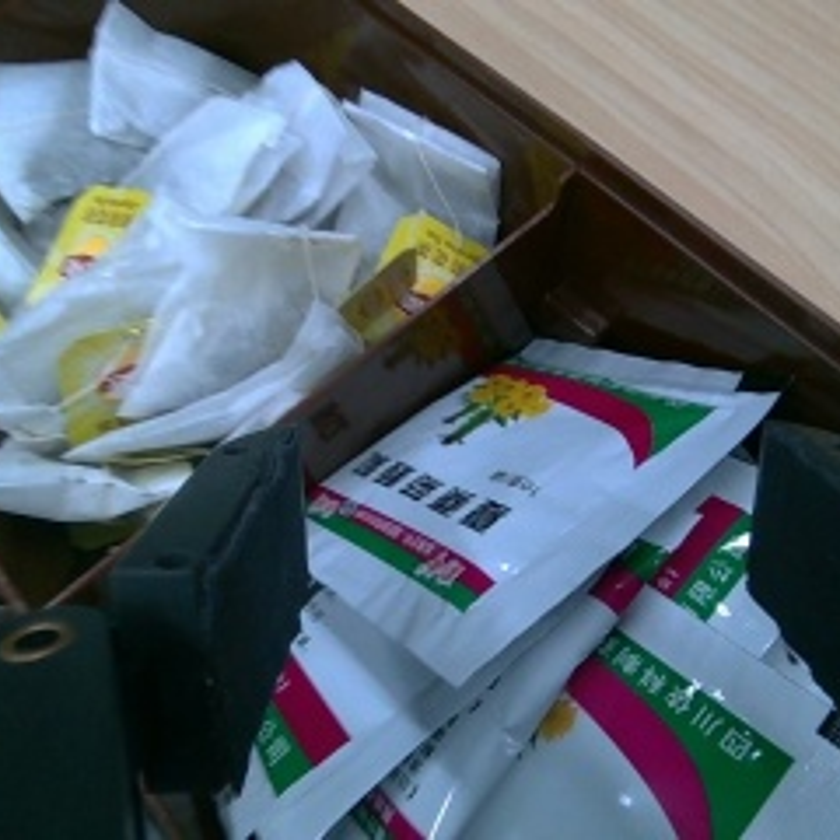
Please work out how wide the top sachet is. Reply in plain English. The width across the top sachet works out to 7.7 cm.
